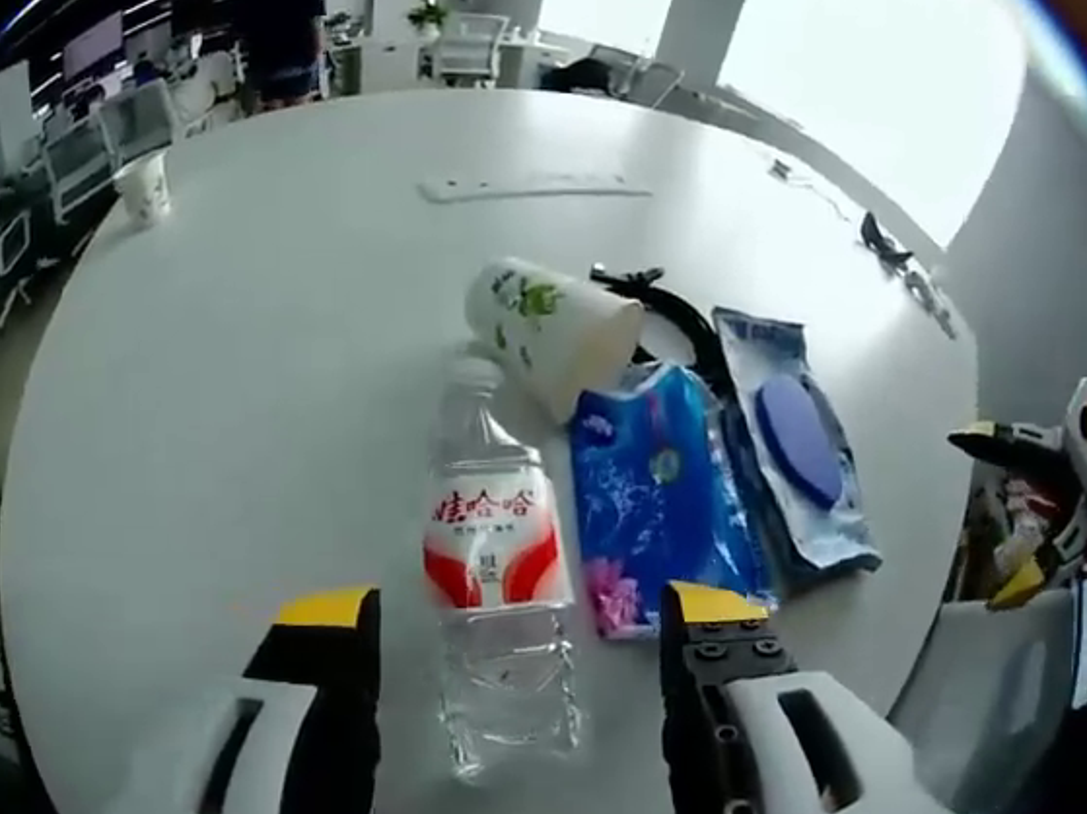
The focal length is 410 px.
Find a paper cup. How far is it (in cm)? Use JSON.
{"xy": [559, 331], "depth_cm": 18.4}
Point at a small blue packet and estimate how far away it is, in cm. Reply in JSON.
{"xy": [658, 509], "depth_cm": 18.7}
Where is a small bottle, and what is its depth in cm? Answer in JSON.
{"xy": [494, 564], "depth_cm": 12.6}
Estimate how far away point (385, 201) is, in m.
0.344
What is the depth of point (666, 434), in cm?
20.0
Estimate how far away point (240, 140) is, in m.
0.451
